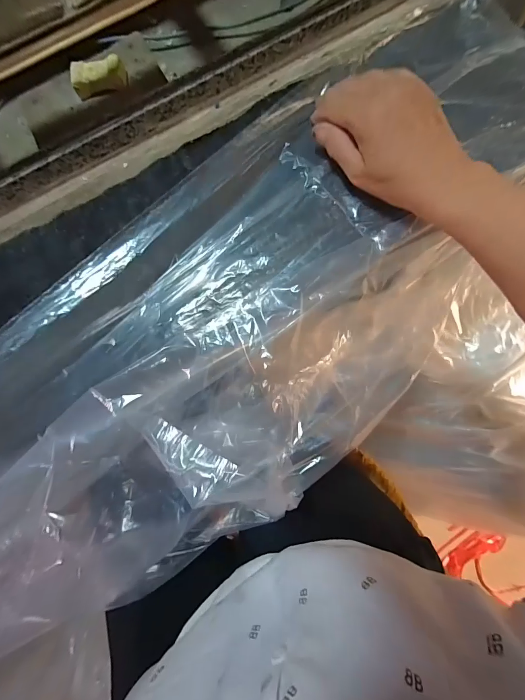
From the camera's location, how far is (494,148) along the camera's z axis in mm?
308

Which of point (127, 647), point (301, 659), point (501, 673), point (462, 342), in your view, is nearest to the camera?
point (501, 673)

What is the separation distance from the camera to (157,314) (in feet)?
0.981

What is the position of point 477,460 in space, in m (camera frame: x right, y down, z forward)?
(0.442, 0.227, 0.652)

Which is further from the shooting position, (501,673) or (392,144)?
(392,144)

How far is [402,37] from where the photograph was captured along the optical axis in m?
0.323

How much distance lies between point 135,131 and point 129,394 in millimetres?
264

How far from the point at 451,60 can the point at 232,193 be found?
0.256 m

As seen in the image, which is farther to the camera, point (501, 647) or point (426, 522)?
point (426, 522)

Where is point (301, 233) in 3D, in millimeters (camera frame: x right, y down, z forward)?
(38, -113, 306)

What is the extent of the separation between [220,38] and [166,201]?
21.7 centimetres

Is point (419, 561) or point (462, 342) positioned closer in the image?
point (419, 561)

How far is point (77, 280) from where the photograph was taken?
271 millimetres

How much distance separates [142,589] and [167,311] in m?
0.323

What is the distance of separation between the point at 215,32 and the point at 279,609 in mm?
584

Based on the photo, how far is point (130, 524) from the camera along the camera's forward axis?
42.7 cm

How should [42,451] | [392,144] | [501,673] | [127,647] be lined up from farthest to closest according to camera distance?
[127,647]
[42,451]
[392,144]
[501,673]

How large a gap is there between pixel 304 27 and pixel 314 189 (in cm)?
16.2

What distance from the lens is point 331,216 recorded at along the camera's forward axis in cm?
30.6

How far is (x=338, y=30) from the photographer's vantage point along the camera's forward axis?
329 millimetres

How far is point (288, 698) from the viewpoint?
7.67 inches

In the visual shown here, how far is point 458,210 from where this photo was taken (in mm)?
246

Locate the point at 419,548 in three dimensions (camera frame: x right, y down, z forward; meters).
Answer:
(0.193, 0.244, 0.390)
